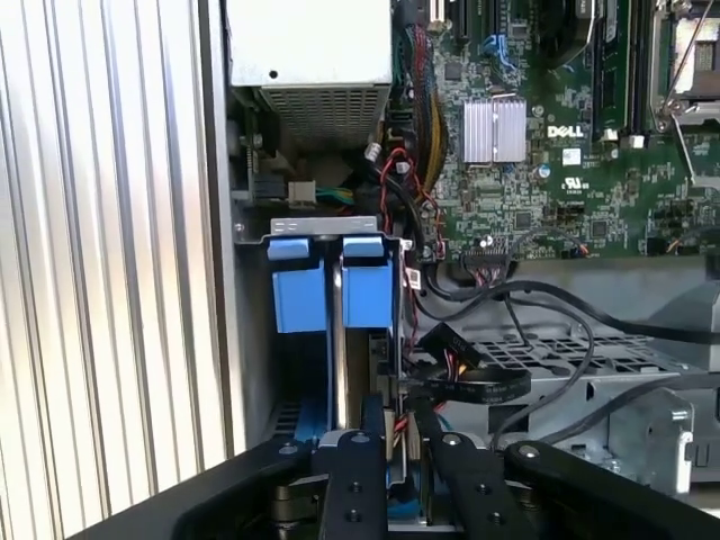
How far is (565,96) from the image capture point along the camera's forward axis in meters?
0.318

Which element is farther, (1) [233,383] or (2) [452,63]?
(2) [452,63]

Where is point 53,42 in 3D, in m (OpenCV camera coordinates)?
(-0.219, -0.168, 0.315)

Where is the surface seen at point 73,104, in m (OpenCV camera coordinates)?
(-0.207, -0.125, 0.320)

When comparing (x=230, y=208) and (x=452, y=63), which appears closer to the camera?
(x=230, y=208)

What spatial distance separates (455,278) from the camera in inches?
13.32

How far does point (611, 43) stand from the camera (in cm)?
30.2

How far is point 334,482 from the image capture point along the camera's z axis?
0.087 meters

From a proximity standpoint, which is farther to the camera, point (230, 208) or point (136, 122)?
point (136, 122)

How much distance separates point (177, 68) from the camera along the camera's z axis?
322 mm

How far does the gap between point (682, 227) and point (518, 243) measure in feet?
0.422

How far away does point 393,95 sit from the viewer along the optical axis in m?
0.305

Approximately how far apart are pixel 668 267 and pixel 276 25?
0.343m

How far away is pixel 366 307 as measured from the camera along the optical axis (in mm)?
191

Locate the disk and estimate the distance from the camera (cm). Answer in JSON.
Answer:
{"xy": [334, 282], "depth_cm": 19.7}

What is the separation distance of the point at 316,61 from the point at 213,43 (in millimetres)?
39

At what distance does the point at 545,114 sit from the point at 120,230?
1.060ft

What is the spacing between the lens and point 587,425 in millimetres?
251
